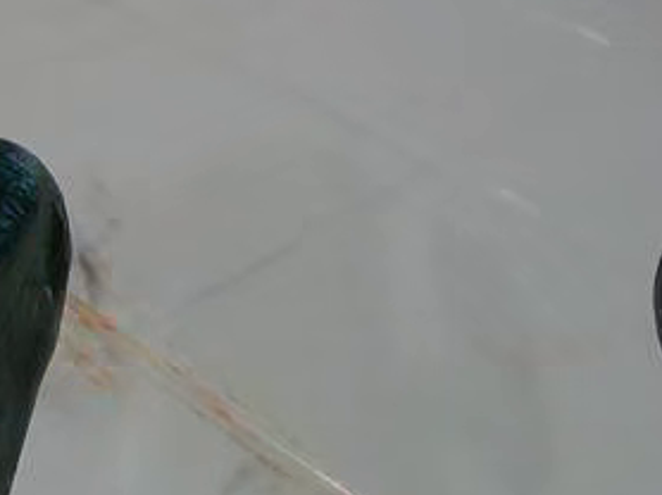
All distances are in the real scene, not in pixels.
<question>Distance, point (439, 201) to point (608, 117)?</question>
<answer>About 3.2 inches.</answer>
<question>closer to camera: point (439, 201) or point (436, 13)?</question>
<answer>Pretty sure it's point (439, 201).</answer>
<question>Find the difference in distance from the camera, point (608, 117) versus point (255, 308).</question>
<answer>I'd say 3.4 inches.</answer>
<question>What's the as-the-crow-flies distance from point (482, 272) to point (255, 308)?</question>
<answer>It's about 2.4 inches.</answer>
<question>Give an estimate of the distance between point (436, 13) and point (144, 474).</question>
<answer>That's roughly 8.8 inches.</answer>
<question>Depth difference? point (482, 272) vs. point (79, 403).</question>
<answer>1.9 inches.</answer>
